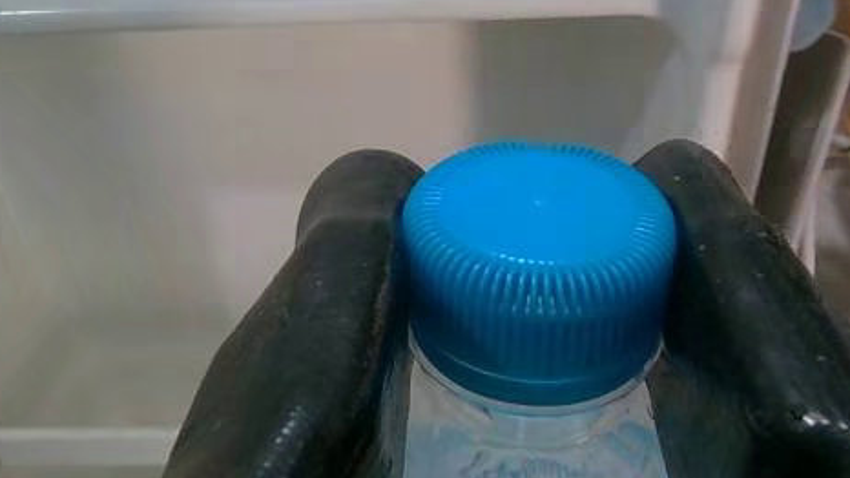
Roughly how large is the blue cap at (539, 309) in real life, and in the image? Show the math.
True size: about 2.9 cm
Endpoints: (539, 145), (539, 404)
Apparent size = 404 - 145 = 259 px
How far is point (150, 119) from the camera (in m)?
0.350
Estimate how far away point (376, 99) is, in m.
0.337
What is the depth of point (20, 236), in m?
0.393
